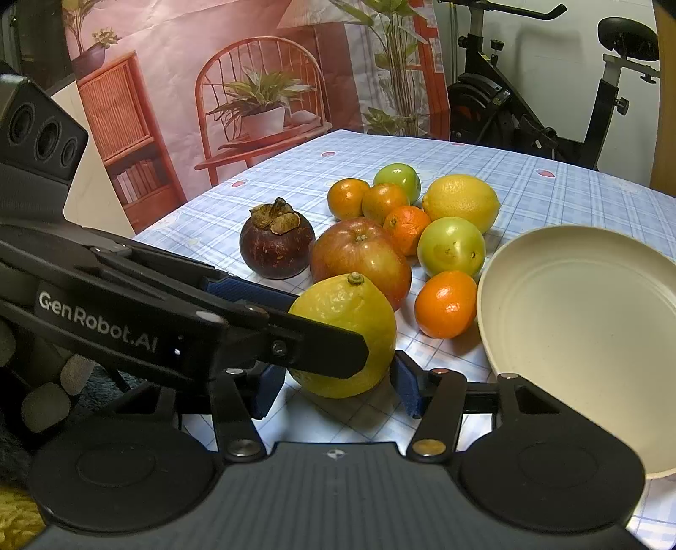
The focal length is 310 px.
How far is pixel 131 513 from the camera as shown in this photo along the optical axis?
3.2 cm

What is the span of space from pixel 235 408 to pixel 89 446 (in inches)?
1.53

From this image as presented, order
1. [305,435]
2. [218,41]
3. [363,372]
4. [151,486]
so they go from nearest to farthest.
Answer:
[151,486], [363,372], [305,435], [218,41]

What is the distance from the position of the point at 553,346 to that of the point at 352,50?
1.00 metres

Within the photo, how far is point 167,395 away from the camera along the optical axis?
7.2cm

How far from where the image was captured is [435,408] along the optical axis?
0.237ft

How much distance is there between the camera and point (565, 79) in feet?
2.49

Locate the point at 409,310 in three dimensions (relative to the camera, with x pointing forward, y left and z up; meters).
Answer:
(0.195, -0.047, -0.019)

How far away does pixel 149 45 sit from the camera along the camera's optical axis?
55.9cm

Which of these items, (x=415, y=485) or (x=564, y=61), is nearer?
(x=415, y=485)

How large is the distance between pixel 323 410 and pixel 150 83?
0.90m

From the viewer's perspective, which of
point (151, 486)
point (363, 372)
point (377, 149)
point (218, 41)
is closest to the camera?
point (151, 486)

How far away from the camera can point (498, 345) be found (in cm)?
14.6

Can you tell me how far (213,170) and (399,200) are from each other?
77.2 centimetres

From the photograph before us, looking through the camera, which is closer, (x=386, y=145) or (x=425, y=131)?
(x=386, y=145)

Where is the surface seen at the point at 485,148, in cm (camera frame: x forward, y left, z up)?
(42.3, -23.6, 20.5)

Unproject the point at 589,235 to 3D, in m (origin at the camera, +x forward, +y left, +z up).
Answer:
(0.181, -0.194, 0.034)

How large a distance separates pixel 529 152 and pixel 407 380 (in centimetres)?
112.4

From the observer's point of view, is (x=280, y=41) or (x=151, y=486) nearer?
(x=151, y=486)

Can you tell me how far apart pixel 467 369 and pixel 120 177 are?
3.120ft

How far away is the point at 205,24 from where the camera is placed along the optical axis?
23.41 inches

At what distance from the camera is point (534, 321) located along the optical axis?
0.16 m

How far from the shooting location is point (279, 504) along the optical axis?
0.04 meters
